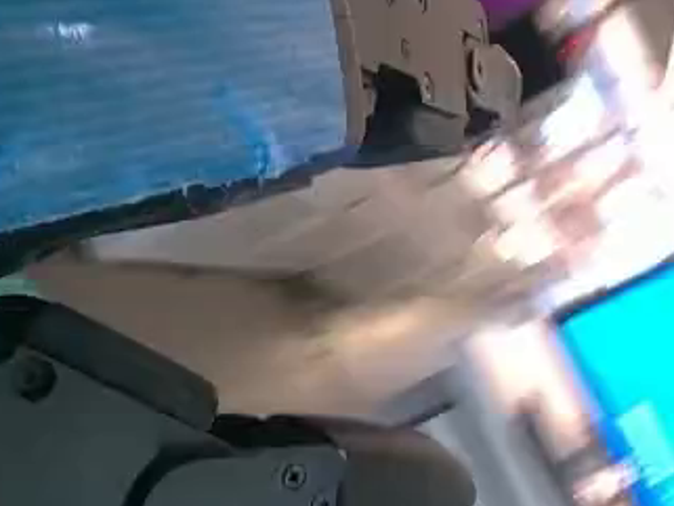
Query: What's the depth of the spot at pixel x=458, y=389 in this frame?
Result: Roughly 4.6 feet from the viewpoint.
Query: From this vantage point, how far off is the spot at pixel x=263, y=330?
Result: It's about 7.8 feet away.
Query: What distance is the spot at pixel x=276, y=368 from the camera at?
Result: I'd estimate 7.6 feet.
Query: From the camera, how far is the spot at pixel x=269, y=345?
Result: 7.8 feet.
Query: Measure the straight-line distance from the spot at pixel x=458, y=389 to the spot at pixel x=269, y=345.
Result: Around 3.4 feet.
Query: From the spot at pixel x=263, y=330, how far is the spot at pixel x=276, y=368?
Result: Straight line: 0.4 feet.
